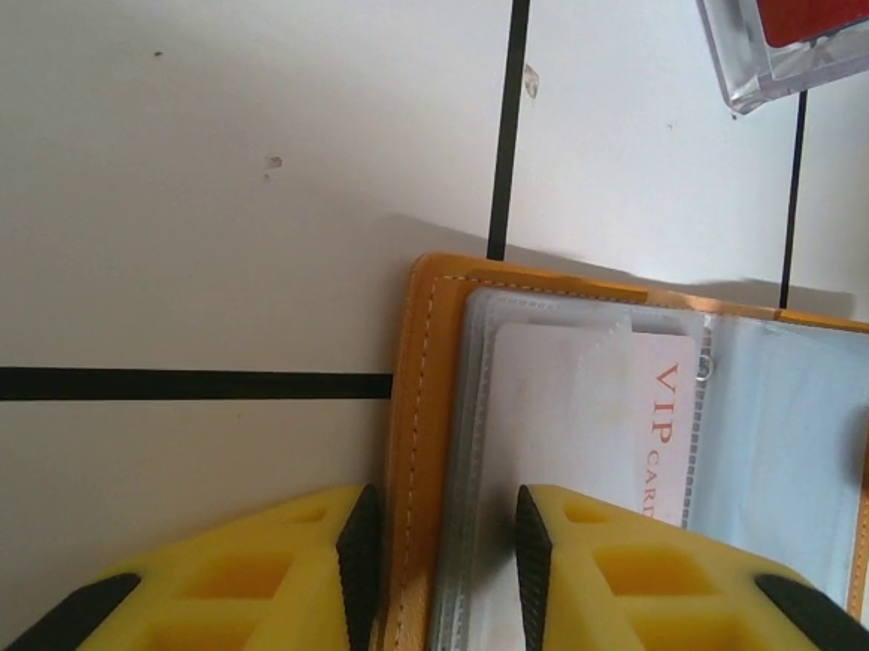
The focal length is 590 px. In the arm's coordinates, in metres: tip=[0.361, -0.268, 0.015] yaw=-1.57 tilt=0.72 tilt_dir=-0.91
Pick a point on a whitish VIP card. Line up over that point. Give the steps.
Whitish VIP card: pixel (597, 427)
Spot straight below the gripper: (446, 511)
Error right in the picture ≈ 0.032 m
Error up in the picture ≈ 0.009 m
Picture right, in the arm's axes = (cos(yaw), sin(yaw)) = (cos(-1.57), sin(-1.57)) = (0.001, -1.000)
Picture up, in the arm's axes = (-sin(yaw), cos(yaw)) = (1.000, 0.001)
Move = error right × picture right + error up × picture up = 0.032 × (0.001, -1.000) + 0.009 × (1.000, 0.001) = (0.009, -0.032) m
Target = tip + move = (0.361, -0.268) + (0.009, -0.032) = (0.370, -0.300) m
Distance to move = √(0.009² + (-0.032)²) = 0.033 m
Lined up before the move (within 0.02 m)? 0.033 ≥ 0.02, so no
